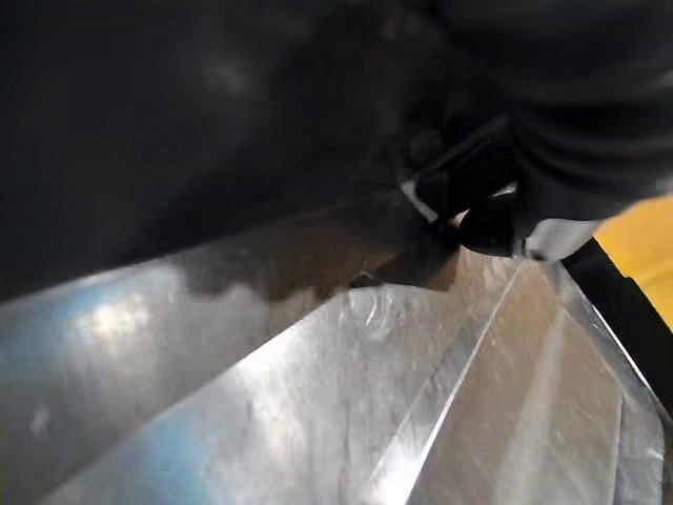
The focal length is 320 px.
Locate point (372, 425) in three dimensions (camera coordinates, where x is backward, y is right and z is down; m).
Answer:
(-0.069, 0.006, 0.036)

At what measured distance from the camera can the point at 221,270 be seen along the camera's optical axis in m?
0.07

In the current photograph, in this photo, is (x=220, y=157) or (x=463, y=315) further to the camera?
(x=463, y=315)

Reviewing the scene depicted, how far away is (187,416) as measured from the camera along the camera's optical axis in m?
0.05

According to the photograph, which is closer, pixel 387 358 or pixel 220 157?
pixel 220 157

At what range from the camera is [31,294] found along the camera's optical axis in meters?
0.05

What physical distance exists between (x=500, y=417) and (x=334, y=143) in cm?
9.1

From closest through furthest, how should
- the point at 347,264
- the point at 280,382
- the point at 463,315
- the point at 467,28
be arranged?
the point at 467,28 → the point at 280,382 → the point at 347,264 → the point at 463,315

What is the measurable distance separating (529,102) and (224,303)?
6.2 centimetres

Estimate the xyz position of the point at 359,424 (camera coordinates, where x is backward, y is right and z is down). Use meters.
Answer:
(-0.067, 0.003, 0.035)

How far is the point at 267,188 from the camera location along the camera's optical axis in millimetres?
63

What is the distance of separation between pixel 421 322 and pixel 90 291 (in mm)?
76

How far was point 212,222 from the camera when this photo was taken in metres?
0.06

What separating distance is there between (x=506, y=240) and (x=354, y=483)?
2.83 inches

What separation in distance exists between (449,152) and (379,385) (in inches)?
2.48

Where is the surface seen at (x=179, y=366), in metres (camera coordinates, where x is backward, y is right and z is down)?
(-0.056, -0.029, 0.019)

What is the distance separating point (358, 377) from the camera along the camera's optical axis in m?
0.07

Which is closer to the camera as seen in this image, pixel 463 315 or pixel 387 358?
pixel 387 358

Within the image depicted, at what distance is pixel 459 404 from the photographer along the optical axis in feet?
0.28

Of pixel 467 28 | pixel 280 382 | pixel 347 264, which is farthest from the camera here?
pixel 347 264

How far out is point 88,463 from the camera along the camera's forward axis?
4.5 centimetres

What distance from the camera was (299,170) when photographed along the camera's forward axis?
0.06 metres

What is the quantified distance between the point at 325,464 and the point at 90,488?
37mm
